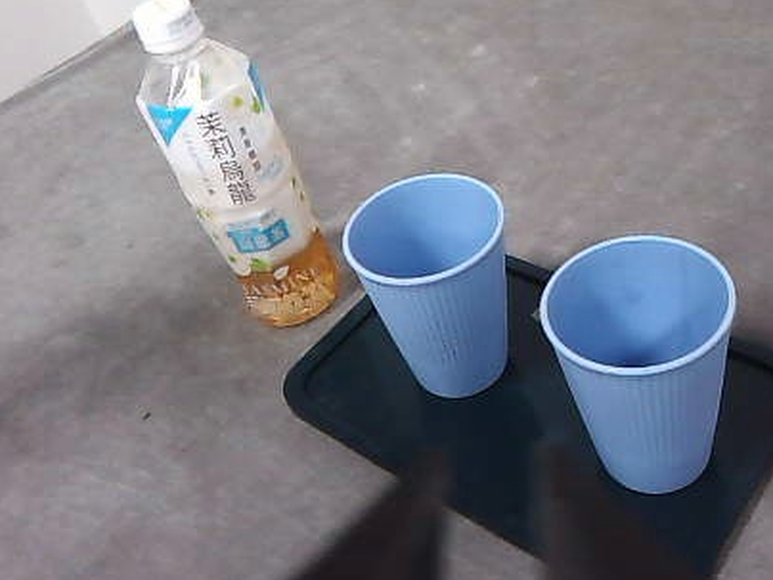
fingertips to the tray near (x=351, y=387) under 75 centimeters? yep
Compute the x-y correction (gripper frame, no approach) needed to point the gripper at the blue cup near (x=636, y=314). right 7.1 centimeters and down 10.1 centimeters
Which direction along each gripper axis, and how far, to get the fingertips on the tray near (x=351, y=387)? left 7.9 centimeters, down 17.5 centimeters and forward 33.6 centimeters
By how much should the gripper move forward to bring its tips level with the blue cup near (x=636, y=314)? 27.5 centimeters
